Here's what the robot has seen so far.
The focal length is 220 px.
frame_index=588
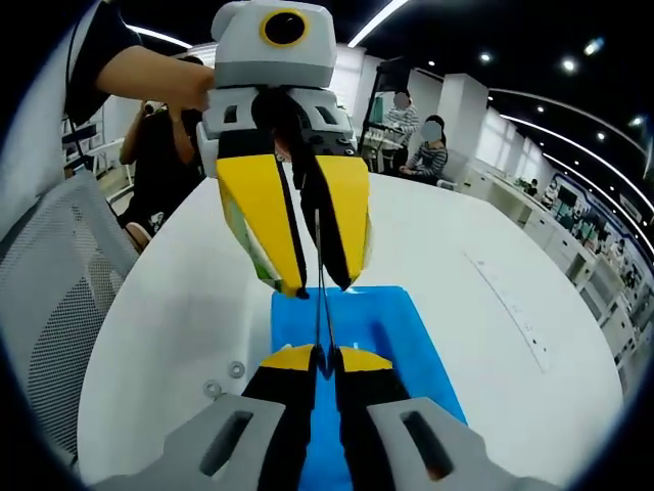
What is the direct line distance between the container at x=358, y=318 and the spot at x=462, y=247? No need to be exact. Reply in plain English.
The Euclidean distance from the container at x=358, y=318 to the spot at x=462, y=247 measures 33 centimetres.

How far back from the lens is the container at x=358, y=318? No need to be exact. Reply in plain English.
The range from the camera to the container at x=358, y=318 is 20 centimetres.

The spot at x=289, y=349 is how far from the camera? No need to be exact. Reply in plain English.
The camera sees the spot at x=289, y=349 at a depth of 10 centimetres.

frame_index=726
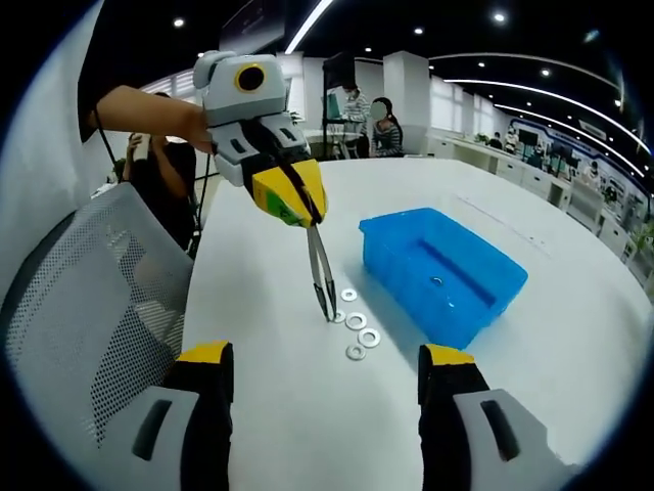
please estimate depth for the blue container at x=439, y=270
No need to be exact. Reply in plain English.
The depth of the blue container at x=439, y=270 is 24 centimetres.

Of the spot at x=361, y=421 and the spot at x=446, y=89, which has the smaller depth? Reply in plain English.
Comparing how far the spot at x=361, y=421 and the spot at x=446, y=89 are from the camera, the nearer is the spot at x=361, y=421.

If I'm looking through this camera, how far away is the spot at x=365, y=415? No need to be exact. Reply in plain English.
The distance between the lens and the spot at x=365, y=415 is 11 centimetres.

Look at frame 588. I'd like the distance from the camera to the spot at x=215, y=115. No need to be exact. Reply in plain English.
The estimated depth of the spot at x=215, y=115 from the camera is 8 centimetres.

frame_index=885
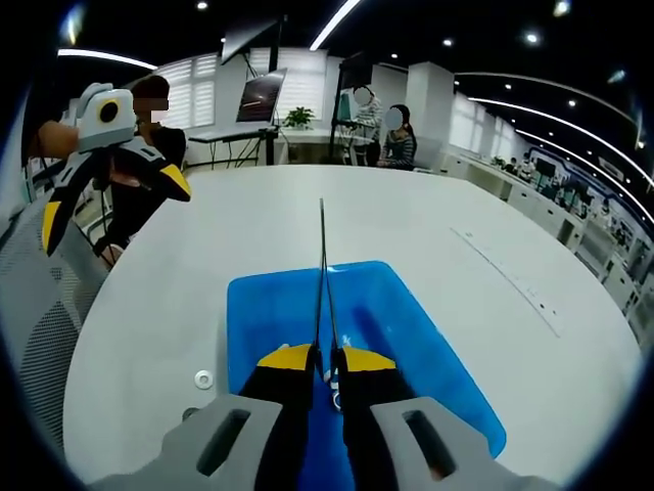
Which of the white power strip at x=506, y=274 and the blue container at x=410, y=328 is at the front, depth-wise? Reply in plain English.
Between the blue container at x=410, y=328 and the white power strip at x=506, y=274, the nearer to the camera turns out to be the blue container.

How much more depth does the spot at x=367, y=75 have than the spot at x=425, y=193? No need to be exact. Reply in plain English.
The spot at x=367, y=75 sits deeper in the scene than the spot at x=425, y=193, by 73 centimetres.

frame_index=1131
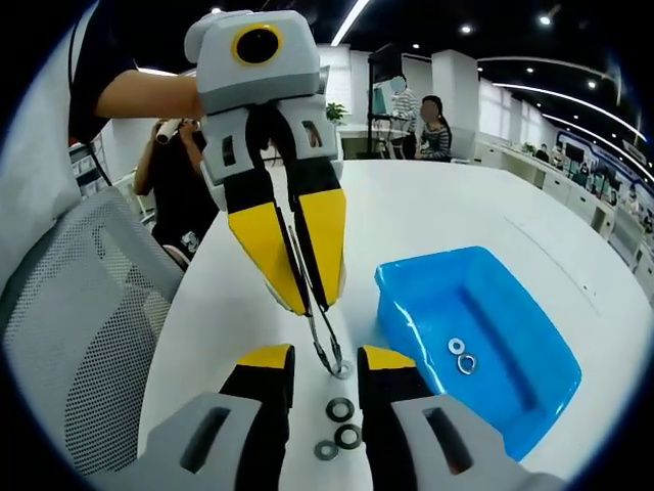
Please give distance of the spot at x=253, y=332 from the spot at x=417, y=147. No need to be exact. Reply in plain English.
Straight-line distance, the spot at x=253, y=332 to the spot at x=417, y=147: 239 centimetres.

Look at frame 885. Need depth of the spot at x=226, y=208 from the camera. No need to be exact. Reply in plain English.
The photo places the spot at x=226, y=208 at a depth of 35 centimetres.

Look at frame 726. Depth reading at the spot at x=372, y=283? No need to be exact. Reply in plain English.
From where the picture was taken, the spot at x=372, y=283 is about 23 centimetres away.

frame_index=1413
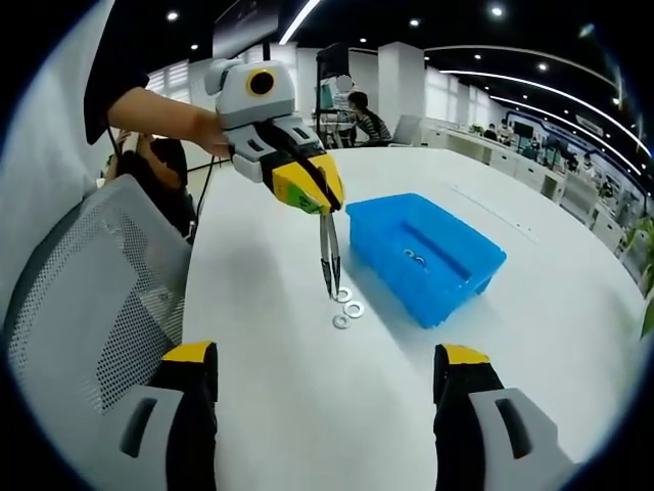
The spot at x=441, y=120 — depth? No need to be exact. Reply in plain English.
The spot at x=441, y=120 sits 409 centimetres from the camera.

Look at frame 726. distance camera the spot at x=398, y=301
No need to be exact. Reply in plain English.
From the lens, the spot at x=398, y=301 is about 20 centimetres away.

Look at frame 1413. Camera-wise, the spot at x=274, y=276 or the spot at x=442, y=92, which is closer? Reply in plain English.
Between the spot at x=274, y=276 and the spot at x=442, y=92, the one closer to the camera is the spot at x=274, y=276.

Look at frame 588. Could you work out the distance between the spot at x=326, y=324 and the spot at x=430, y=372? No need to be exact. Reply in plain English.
From the spot at x=326, y=324 to the spot at x=430, y=372 it is 10 centimetres.

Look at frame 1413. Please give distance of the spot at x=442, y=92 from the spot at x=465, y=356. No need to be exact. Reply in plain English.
A straight line from the spot at x=442, y=92 to the spot at x=465, y=356 would be 597 centimetres long.

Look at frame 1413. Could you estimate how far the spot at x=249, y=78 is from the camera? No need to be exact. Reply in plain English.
Relative to the camera, the spot at x=249, y=78 sits at a depth of 13 centimetres.

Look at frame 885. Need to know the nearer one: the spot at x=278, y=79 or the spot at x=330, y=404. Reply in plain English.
Depth-wise, of the spot at x=278, y=79 and the spot at x=330, y=404, the nearer is the spot at x=330, y=404.

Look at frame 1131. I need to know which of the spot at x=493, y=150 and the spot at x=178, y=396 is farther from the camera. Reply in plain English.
Between the spot at x=493, y=150 and the spot at x=178, y=396, the one lying at greater depth is the spot at x=493, y=150.

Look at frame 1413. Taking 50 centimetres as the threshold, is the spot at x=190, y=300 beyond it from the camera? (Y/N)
N.

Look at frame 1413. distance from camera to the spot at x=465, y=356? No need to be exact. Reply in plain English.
The photo places the spot at x=465, y=356 at a depth of 8 centimetres.

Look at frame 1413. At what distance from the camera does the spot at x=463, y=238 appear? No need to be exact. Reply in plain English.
In camera coordinates, the spot at x=463, y=238 has a depth of 23 centimetres.

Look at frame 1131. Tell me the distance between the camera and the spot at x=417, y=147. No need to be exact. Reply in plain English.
The range from the camera to the spot at x=417, y=147 is 199 centimetres.

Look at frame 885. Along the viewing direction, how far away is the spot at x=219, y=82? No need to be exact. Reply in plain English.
The camera sees the spot at x=219, y=82 at a depth of 279 centimetres.

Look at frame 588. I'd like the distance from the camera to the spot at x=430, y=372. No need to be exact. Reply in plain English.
Measured from the camera, the spot at x=430, y=372 is 13 centimetres away.

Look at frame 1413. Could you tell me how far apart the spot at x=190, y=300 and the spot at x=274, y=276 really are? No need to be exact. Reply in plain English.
The distance of the spot at x=190, y=300 from the spot at x=274, y=276 is about 10 centimetres.

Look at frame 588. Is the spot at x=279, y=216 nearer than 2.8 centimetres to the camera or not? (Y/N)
N.

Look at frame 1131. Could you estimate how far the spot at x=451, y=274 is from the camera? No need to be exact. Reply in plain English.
The distance from the camera to the spot at x=451, y=274 is 18 centimetres.

